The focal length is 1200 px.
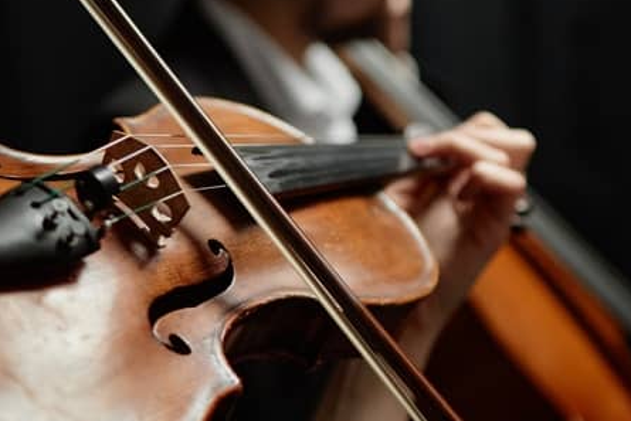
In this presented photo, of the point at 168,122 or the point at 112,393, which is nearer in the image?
the point at 112,393

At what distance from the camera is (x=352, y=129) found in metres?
1.25

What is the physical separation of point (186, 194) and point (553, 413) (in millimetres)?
550

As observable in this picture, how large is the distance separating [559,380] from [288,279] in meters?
0.53

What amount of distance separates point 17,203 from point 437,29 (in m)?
1.49

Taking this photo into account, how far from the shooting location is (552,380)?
1046 millimetres

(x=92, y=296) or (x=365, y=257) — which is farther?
(x=365, y=257)

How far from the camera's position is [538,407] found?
3.39 ft

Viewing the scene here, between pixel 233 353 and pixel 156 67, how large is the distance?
0.46 ft

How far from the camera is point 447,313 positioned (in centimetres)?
76

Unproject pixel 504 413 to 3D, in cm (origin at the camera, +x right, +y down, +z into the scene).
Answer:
(16, 18, 103)

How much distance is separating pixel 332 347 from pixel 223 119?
0.18 meters

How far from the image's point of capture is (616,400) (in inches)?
43.6

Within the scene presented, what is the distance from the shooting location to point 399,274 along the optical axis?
66 cm

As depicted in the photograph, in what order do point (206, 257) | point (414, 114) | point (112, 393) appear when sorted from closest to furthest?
1. point (112, 393)
2. point (206, 257)
3. point (414, 114)

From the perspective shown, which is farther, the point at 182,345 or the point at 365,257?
the point at 365,257

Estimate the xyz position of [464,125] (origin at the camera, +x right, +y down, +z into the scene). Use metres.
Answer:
(0.10, -0.06, 0.82)

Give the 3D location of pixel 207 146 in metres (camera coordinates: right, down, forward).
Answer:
(-0.05, -0.03, 0.51)

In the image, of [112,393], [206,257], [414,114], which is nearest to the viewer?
[112,393]

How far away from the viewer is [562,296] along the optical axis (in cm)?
116

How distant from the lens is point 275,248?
608mm

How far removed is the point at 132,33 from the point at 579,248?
35.4 inches

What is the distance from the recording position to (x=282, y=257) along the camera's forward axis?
0.61 m
